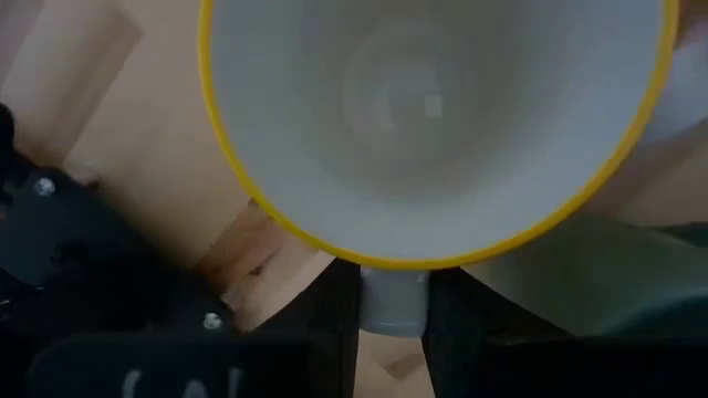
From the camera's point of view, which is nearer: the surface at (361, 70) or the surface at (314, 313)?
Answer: surface at (314, 313)
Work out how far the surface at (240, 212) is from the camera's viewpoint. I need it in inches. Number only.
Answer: 7.7
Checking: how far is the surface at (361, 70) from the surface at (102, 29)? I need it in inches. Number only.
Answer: 5.8
